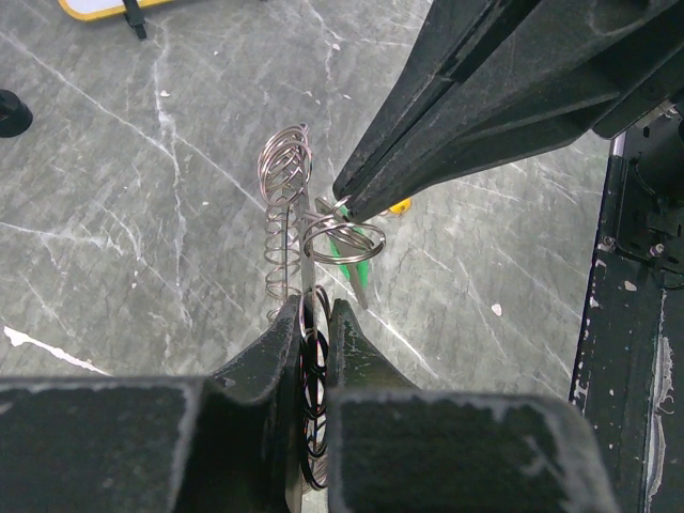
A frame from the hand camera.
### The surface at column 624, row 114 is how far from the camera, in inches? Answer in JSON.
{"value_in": 4.8}

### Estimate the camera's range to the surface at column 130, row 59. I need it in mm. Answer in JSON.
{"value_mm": 442}

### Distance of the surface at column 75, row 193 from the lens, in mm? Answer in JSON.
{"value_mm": 373}

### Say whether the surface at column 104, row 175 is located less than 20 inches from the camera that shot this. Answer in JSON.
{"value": true}

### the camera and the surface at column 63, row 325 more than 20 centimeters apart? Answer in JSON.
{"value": true}

